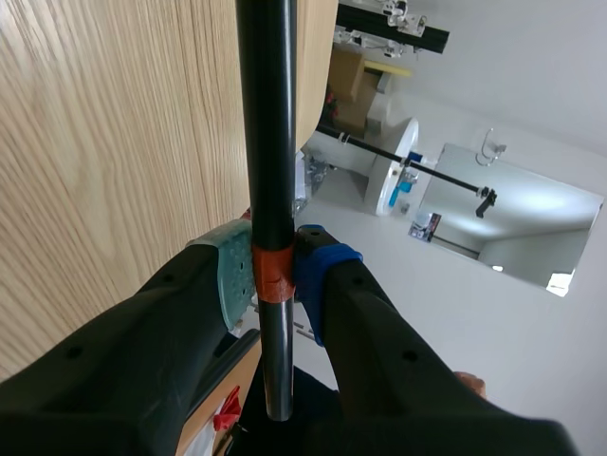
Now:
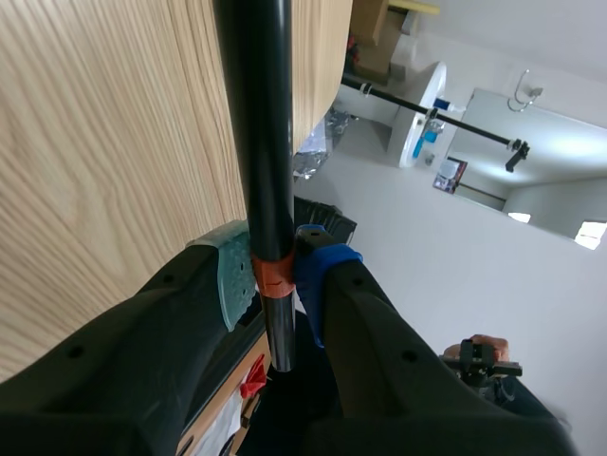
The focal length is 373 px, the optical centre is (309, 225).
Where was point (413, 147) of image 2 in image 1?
[389, 196]
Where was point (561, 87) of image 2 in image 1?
[522, 145]
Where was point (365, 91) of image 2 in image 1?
[343, 140]
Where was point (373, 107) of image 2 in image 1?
[350, 157]
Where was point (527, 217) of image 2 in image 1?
[500, 268]
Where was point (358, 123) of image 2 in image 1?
[337, 172]
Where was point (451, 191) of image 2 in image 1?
[427, 240]
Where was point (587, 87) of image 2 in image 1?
[546, 146]
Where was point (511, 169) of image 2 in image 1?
[481, 215]
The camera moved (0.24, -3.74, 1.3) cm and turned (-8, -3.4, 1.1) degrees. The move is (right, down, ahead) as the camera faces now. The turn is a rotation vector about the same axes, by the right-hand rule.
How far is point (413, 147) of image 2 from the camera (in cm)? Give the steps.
Match in image 1: (389, 196)
Lens distortion: small
Corrected for the turn = (389, 196) rotated by (8, 3.4, -1.1) degrees = (413, 140)
Shift in y = 140 - 147 = -7 px, too small to triangulate
Depth by eye: about 200.2 cm
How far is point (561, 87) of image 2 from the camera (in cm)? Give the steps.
Match in image 1: (522, 145)
Lens distortion: small
Corrected for the turn = (522, 145) rotated by (8, 3.4, -1.1) degrees = (560, 79)
Shift in y = 79 - 87 = -8 px, too small to triangulate
Depth by eye: about 191.8 cm
